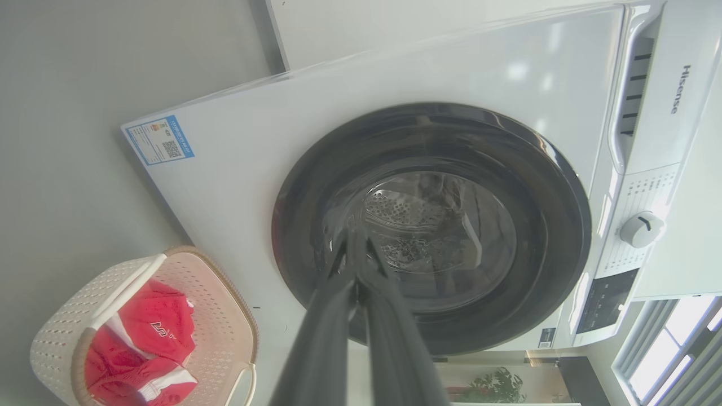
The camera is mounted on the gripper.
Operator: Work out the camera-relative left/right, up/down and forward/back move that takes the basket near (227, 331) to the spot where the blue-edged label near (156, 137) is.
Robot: 6.9 centimeters to the left; 36.6 centimeters up; 10.5 centimeters back
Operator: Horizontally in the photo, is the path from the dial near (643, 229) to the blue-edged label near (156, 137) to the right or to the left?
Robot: Left
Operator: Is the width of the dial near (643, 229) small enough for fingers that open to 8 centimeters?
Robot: Yes
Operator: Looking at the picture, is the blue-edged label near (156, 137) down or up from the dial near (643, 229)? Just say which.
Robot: Up
